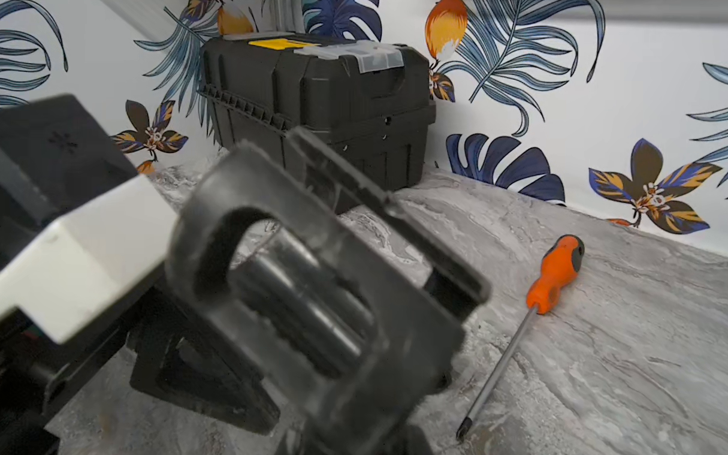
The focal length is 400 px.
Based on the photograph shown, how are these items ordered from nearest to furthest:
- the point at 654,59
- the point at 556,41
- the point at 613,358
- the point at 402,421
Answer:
the point at 402,421
the point at 613,358
the point at 654,59
the point at 556,41

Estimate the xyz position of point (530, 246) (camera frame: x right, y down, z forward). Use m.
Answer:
(0.195, 0.020, 0.477)

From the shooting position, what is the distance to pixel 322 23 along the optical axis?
806 millimetres

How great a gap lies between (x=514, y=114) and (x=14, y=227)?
61.1cm

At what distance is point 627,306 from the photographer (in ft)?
1.27

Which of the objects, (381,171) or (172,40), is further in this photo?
(172,40)

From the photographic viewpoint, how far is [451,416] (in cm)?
28.6

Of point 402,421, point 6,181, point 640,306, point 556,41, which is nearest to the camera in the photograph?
point 402,421

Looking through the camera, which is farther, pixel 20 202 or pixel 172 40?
pixel 172 40

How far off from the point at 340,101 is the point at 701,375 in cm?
41.0

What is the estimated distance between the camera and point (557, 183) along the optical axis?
1.935 feet

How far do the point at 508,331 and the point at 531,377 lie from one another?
49 millimetres

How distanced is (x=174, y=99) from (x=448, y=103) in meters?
0.50

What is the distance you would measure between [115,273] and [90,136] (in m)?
0.04

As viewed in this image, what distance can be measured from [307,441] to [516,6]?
601mm

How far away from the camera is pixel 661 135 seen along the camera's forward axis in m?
0.48

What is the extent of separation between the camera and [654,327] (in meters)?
0.36

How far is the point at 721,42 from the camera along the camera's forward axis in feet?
1.38

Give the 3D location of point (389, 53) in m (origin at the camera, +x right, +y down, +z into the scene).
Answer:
(0.032, -0.203, 0.502)

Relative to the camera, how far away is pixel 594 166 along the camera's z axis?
21.52 inches

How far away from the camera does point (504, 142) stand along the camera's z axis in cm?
62.6

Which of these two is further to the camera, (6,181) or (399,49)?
(399,49)

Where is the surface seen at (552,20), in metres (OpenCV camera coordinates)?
(0.242, -0.248, 0.519)
